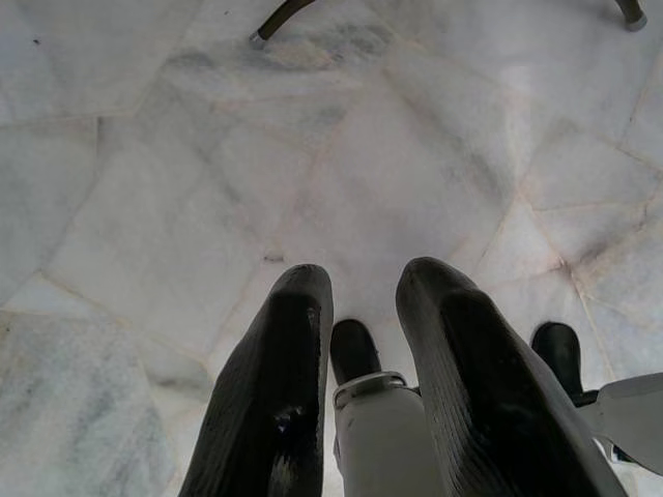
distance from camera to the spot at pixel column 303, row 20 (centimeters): 73
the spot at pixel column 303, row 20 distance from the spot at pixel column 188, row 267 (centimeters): 47
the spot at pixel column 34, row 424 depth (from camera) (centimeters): 67
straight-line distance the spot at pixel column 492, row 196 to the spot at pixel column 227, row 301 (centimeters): 46
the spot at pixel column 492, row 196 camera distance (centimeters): 69
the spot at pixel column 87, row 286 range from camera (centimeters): 70
